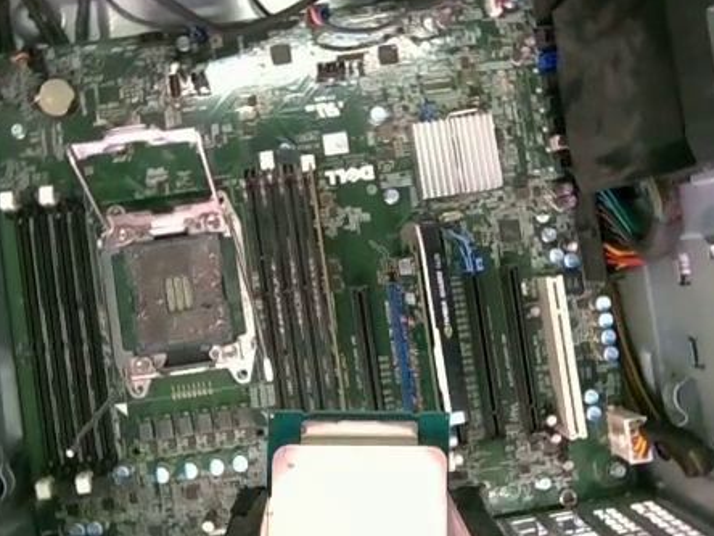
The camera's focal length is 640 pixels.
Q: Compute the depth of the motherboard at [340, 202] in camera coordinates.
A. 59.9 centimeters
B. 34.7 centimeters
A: B
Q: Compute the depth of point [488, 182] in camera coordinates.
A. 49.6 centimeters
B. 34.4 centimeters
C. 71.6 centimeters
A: B
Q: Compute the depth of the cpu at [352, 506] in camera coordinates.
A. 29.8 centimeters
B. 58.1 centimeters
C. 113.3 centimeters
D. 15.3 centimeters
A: D
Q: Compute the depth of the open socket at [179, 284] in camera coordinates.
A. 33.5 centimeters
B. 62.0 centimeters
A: A
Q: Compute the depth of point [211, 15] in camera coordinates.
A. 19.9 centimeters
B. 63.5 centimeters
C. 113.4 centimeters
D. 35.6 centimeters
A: D
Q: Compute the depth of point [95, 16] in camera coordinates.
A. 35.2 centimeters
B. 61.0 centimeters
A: A
